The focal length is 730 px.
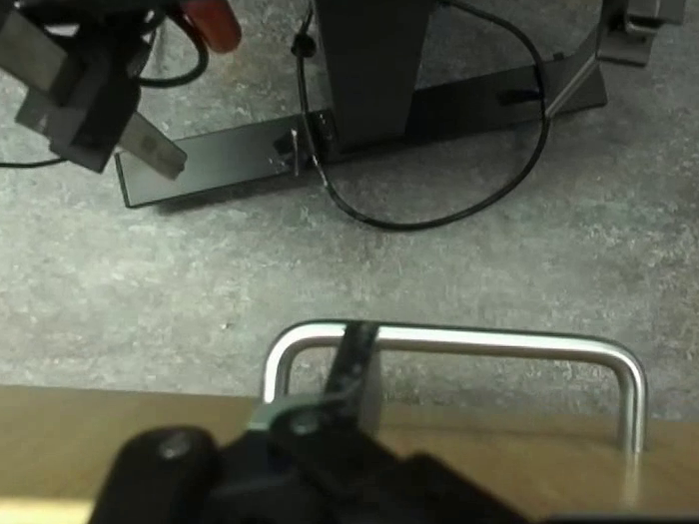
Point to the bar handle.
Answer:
(488, 344)

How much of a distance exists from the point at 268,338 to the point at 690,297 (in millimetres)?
557

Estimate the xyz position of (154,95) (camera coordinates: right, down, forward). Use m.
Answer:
(-0.249, -0.215, 0.977)

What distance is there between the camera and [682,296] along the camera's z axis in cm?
92.7

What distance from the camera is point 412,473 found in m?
0.095

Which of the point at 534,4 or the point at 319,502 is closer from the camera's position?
the point at 319,502

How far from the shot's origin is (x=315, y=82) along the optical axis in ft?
3.165

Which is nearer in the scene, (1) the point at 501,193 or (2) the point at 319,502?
(2) the point at 319,502

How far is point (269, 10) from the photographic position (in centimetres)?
97.5

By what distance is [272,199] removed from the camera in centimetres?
97.0

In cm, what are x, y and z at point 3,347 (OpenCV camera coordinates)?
(-43.4, 10.9, 98.5)

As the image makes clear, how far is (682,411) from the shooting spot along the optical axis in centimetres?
91.2

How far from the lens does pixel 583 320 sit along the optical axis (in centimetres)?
93.3

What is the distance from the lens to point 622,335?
92.8cm

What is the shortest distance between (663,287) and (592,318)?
0.342 feet

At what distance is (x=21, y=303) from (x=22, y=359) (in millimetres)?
71

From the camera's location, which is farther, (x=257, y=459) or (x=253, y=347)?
(x=253, y=347)

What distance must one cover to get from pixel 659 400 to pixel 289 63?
65.4 cm
